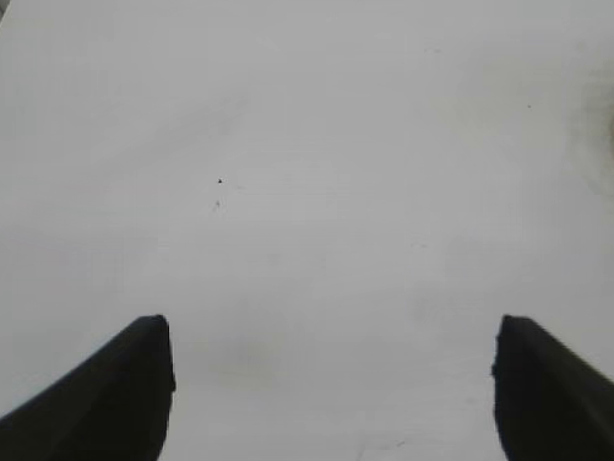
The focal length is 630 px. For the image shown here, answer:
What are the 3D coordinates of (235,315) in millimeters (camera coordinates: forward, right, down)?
(376, -42, 50)

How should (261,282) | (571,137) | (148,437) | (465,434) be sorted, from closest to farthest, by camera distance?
1. (148,437)
2. (465,434)
3. (261,282)
4. (571,137)

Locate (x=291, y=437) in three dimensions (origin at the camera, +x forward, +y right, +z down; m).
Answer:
(0.336, -0.008, 0.108)

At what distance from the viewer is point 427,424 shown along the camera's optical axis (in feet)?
1.100

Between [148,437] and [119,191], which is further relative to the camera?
[119,191]

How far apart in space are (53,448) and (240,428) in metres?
0.272

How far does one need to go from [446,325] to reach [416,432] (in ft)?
0.212

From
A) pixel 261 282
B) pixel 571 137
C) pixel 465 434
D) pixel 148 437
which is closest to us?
pixel 148 437

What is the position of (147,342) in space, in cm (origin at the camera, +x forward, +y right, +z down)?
(10.9, -2.7, 1.9)

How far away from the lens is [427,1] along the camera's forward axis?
530 millimetres

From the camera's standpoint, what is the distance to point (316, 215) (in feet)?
1.354

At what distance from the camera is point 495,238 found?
0.397 m

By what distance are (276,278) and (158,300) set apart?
7.1 cm

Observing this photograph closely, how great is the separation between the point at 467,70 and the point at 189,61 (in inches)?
8.52

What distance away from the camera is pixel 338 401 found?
1.131 ft

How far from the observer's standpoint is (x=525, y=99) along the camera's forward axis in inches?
18.20

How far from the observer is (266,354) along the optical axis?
36.2 centimetres

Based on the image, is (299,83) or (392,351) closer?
(392,351)

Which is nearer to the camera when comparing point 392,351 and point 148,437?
point 148,437

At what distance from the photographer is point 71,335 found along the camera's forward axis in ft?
1.226

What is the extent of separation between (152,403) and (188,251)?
292 mm

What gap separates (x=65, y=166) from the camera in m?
0.445

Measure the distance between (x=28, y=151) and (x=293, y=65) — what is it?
0.661 ft
